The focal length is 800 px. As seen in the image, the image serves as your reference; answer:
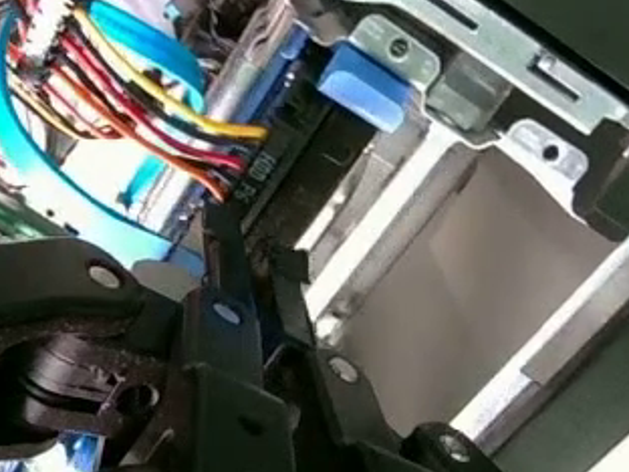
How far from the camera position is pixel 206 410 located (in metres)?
0.089

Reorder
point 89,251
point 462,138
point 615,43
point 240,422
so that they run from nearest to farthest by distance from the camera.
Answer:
point 240,422
point 89,251
point 615,43
point 462,138

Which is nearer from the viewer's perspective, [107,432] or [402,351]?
[107,432]

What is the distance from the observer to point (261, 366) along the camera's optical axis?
0.365 ft

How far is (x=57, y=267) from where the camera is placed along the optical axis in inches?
4.11

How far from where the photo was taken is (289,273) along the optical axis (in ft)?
0.504

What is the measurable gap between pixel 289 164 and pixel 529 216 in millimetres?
103

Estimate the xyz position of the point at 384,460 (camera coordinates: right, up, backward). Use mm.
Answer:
(9, -29, -102)

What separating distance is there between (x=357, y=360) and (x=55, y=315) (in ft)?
0.744

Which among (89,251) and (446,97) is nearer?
(89,251)

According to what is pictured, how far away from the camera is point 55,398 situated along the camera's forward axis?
10.4cm

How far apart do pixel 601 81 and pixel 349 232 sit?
55 millimetres

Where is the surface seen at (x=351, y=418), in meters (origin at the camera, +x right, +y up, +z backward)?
(0.005, -0.027, -0.117)

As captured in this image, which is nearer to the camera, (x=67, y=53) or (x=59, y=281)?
(x=59, y=281)

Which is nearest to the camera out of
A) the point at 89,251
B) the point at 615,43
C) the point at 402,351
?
the point at 89,251

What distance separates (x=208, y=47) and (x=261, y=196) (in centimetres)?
12.9

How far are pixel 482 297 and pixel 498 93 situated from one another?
0.312 ft

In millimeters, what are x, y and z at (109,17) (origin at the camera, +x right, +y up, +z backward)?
(-50, 53, -196)

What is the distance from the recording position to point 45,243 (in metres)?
0.108

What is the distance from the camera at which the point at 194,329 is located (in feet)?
0.364

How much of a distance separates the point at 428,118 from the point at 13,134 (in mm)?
81

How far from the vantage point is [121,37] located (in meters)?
0.199

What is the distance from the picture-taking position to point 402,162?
6.80 inches
